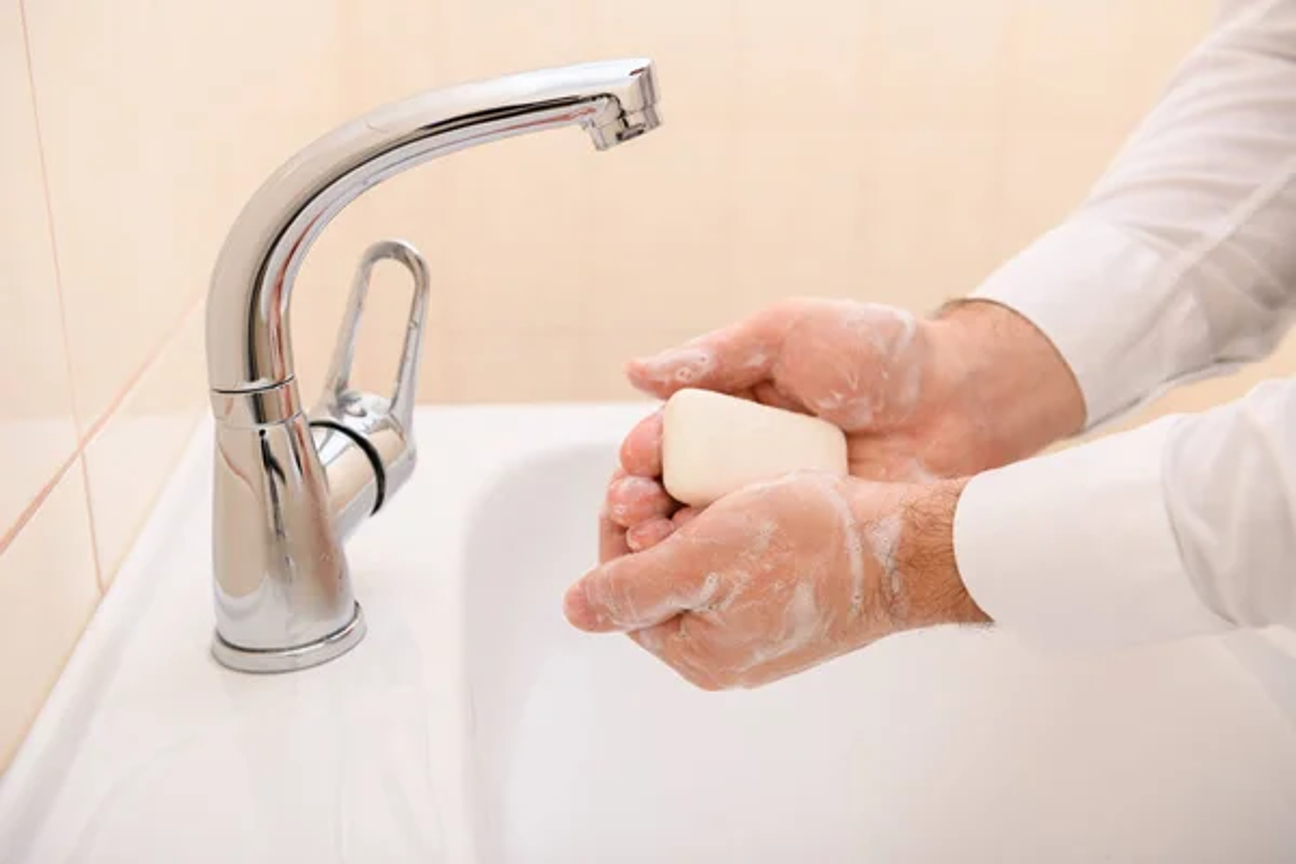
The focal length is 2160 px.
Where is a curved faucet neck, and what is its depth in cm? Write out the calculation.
Pixel: (368, 165)
Opposite edges: (208, 307), (644, 61)
Span in pixels = sqrt((644 - 208)^2 + (307 - 61)^2) = 501 px
Real span ≈ 19.8 cm
Depth = focal length * real span / span in pixels = 2160 * 19.8 / 501 = 85.4 cm
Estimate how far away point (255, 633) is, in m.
0.929
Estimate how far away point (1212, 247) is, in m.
1.148
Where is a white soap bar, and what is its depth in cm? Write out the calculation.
Pixel: (739, 446)
Opposite edges: (662, 446), (845, 443)
Span in pixels = sqrt((845 - 662)^2 + (446 - 443)^2) = 183 px
Real span ≈ 8.8 cm
Depth = focal length * real span / span in pixels = 2160 * 8.8 / 183 = 103.9 cm
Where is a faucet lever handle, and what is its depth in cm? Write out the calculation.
Pixel: (372, 407)
Opposite edges: (376, 502), (392, 240)
Span in pixels = sqrt((392 - 376)^2 + (502 - 240)^2) = 262 px
Real span ≈ 12.2 cm
Depth = focal length * real span / span in pixels = 2160 * 12.2 / 262 = 100.6 cm
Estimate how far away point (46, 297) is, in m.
0.889
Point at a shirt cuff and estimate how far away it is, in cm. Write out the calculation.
Pixel: (1081, 547)
Opposite edges: (955, 510), (1230, 625)
Span in pixels = sqrt((1230 - 955)^2 + (625 - 510)^2) = 298 px
Real span ≈ 12.4 cm
Depth = focal length * real span / span in pixels = 2160 * 12.4 / 298 = 89.9 cm
